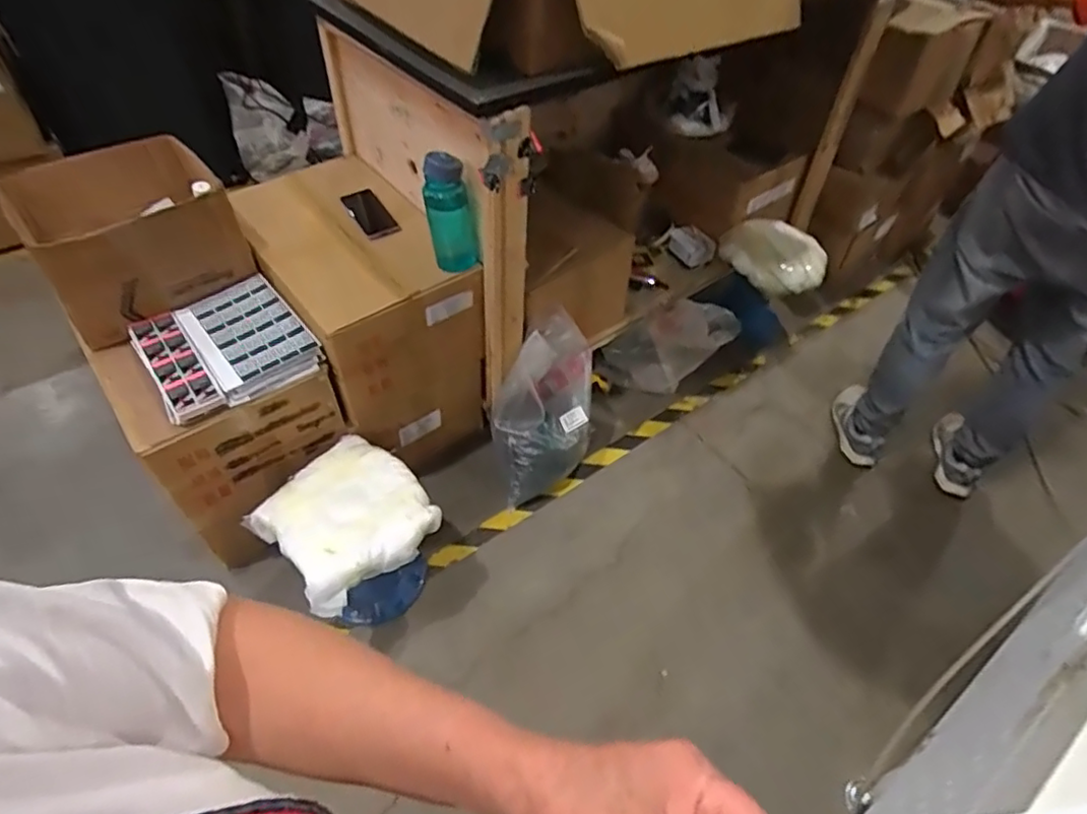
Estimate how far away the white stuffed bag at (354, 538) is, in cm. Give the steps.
Endpoints: (310, 611), (441, 509)
Real size ≈ 31.0 cm
Size in pixels = √((441 − 310)² + (611 − 509)²) = 166 px
Focal length ≈ 630 px
Depth = focal length × real size / size in pixels = 630 × 31.0 / 166 = 117.7 cm
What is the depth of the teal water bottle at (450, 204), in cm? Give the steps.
Endpoints: (435, 150), (462, 271)
Real size ≈ 24.3 cm
Size in pixels = √((462 − 435)² + (271 − 150)²) = 124 px
Depth = focal length × real size / size in pixels = 630 × 24.3 / 124 = 123.5 cm
